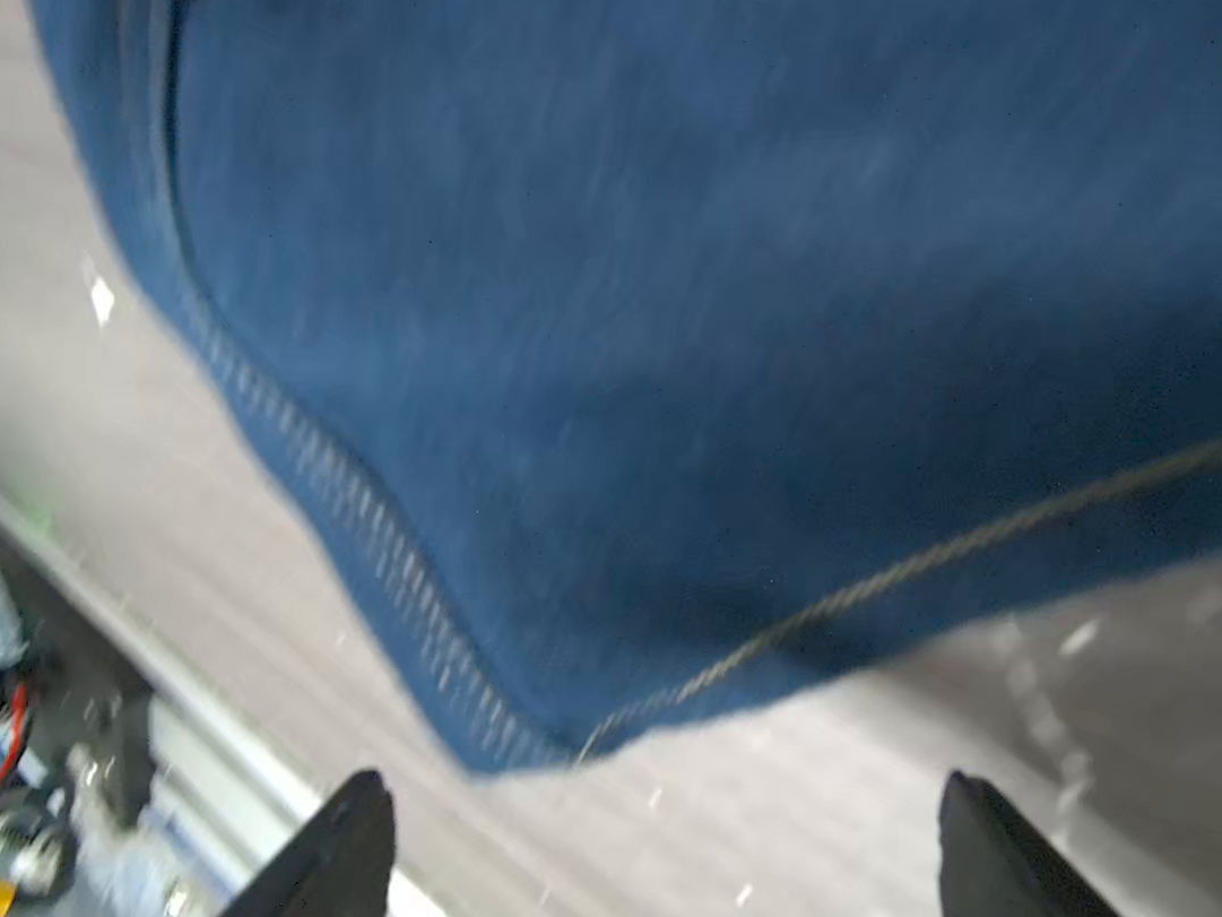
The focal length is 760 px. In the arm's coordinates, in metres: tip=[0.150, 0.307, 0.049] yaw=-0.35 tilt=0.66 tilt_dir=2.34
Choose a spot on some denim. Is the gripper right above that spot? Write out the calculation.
Denim: pixel (847, 169)
Where the gripper would land: (773, 694)
Gap right in the image ~ 0.010 m
Gap up in the image ~ 0.074 m
Image right, in the arm's axes = (cos(yaw), sin(yaw)) = (cos(-0.35), sin(-0.35)) = (0.939, -0.343)
Image up, in the arm's axes = (-sin(yaw), cos(yaw)) = (0.343, 0.939)
Move = gap right * image right + gap up * image up = 0.010 * (0.939, -0.343) + 0.074 * (0.343, 0.939) = (0.035, 0.066) m
Target = tip + move = (0.150, 0.307) + (0.035, 0.066) = (0.185, 0.373) m
Distance to move = sqrt(0.035**2 + 0.066**2) = 0.075 m
Lined up (within 0.02 m)? 0.075 >= 0.02, so no
